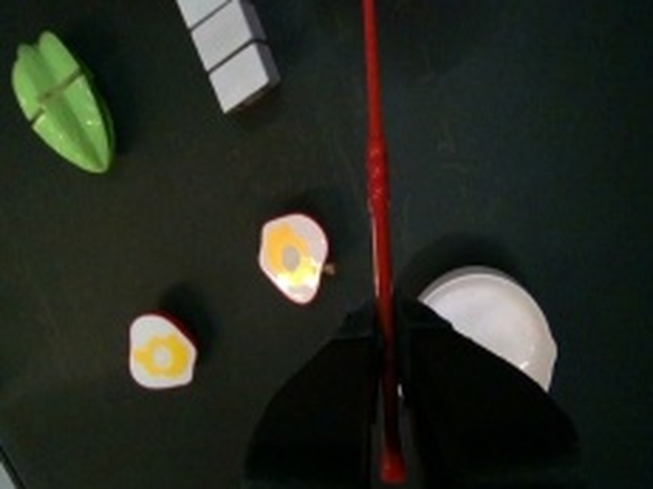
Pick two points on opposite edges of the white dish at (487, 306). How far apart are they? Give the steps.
Actual span ≈ 9.8 cm
Opposite edges: (443, 278), (556, 353)
Span in the image = √((556 − 443)² + (353 − 278)²) = 136 px
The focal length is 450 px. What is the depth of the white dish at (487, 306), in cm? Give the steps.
Depth = focal length × actual span ÷ span in the image = 450 × 9.8 ÷ 136 = 32.4 cm
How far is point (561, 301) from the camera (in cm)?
35.2
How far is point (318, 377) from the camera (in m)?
0.095
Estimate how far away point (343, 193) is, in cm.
34.4
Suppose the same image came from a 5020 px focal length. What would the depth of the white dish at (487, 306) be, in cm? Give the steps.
Depth = focal length × actual span ÷ span in the image = 5020 × 9.8 ÷ 136 = 361.7 cm
